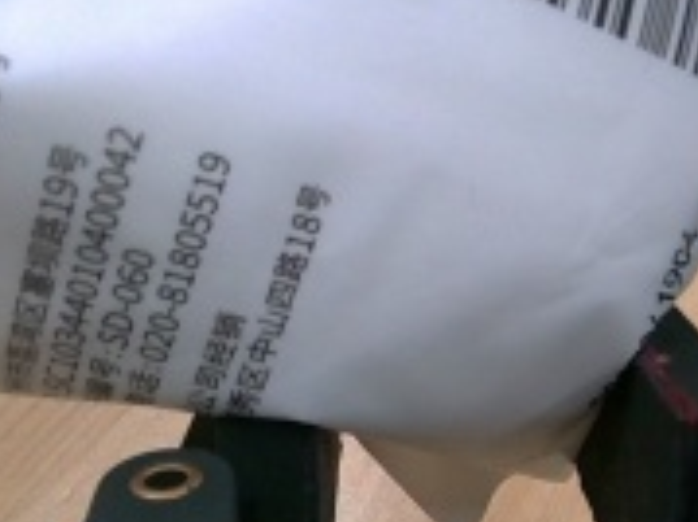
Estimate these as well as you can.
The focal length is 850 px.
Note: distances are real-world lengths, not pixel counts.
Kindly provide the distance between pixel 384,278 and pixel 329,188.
Around 9 mm
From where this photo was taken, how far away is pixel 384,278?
Around 68 mm
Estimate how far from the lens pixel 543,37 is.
Around 66 mm
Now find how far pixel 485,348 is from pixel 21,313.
Around 38 mm
